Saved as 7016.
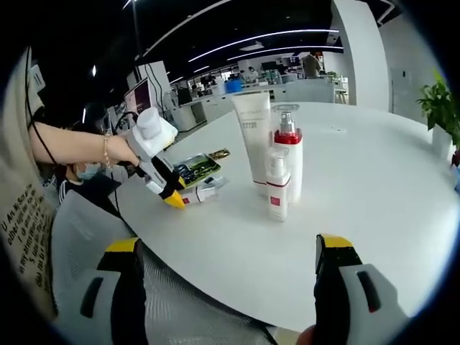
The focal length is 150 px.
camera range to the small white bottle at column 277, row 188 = 18.7 centimetres
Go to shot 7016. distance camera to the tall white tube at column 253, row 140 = 23.0 centimetres
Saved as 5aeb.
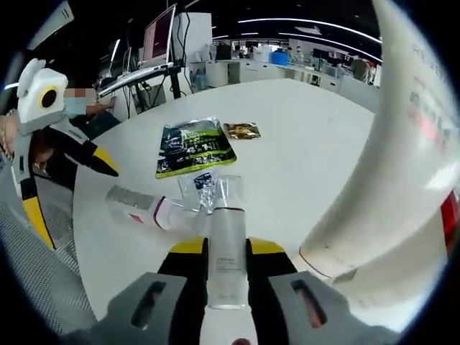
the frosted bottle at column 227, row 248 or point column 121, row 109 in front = The frosted bottle at column 227, row 248
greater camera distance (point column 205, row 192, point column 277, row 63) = Point column 277, row 63
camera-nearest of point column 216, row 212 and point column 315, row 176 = Point column 216, row 212
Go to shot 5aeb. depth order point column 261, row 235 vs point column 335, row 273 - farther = Point column 261, row 235
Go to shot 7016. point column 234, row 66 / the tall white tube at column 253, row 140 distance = 538.4 centimetres
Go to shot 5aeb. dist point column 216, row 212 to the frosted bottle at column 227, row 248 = 3.3 centimetres
